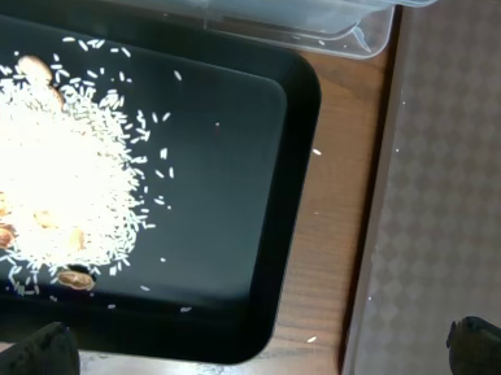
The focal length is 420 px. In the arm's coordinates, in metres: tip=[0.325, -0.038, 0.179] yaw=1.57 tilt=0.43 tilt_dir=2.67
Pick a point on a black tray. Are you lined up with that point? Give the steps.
Black tray: at (240, 101)
Spot straight below the gripper: (200, 224)
Gap right in the picture ≈ 0.025 m
Gap up in the picture ≈ 0.080 m
Picture right, in the arm's axes = (cos(yaw), sin(yaw)) = (cos(1.57), sin(1.57)) = (0.001, 1.000)
Picture up, in the arm's axes = (-sin(yaw), cos(yaw)) = (-1.000, 0.001)
Move = gap right * picture right + gap up * picture up = 0.025 * (0.001, 1.000) + 0.080 * (-1.000, 0.001) = (-0.080, 0.025) m
Target = tip + move = (0.325, -0.038) + (-0.080, 0.025) = (0.245, -0.013) m
Length of the move = sqrt((-0.080)^2 + 0.025^2) = 0.084 m
Lined up (within 0.02 m)? 0.084 >= 0.02, so no
